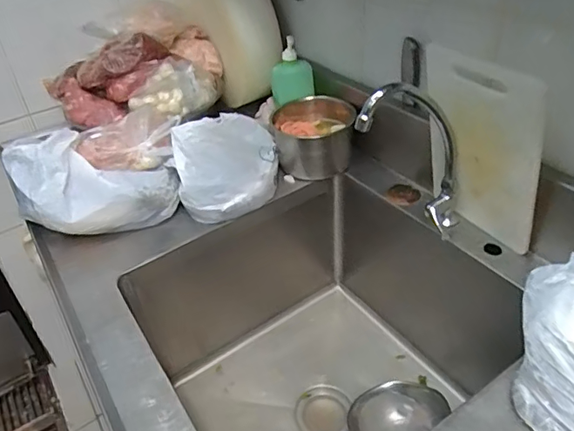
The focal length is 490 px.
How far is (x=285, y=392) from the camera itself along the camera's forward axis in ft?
3.433

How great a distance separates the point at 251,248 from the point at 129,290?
259 mm

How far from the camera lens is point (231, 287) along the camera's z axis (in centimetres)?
104.0

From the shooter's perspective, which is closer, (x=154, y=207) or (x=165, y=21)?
(x=154, y=207)

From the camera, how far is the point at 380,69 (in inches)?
43.01

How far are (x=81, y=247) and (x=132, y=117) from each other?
0.879ft

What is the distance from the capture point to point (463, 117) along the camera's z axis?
2.436 ft

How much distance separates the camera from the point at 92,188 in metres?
0.873

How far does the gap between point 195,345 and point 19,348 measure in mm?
848

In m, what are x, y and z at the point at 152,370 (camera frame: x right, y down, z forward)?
(-0.192, 0.222, 0.703)

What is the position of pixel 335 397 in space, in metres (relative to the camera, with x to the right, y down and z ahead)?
(0.099, 0.373, 1.022)

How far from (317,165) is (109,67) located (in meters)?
0.487

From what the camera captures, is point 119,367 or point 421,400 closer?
point 119,367

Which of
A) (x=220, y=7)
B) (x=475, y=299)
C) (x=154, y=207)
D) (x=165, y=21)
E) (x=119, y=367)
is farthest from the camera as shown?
(x=220, y=7)

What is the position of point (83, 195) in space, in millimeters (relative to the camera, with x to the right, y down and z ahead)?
(-363, -36, 861)

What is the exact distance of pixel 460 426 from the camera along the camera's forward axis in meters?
0.605

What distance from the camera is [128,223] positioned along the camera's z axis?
2.997ft

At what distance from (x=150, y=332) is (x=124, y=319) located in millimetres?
219

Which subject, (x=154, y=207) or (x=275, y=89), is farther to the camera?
(x=275, y=89)

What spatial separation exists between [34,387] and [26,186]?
102.7 cm

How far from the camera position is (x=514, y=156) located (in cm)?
71.0

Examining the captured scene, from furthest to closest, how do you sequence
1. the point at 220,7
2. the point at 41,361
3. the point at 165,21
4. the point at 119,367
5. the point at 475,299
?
the point at 41,361 > the point at 220,7 > the point at 165,21 > the point at 475,299 > the point at 119,367

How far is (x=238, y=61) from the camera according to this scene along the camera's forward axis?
138.7cm
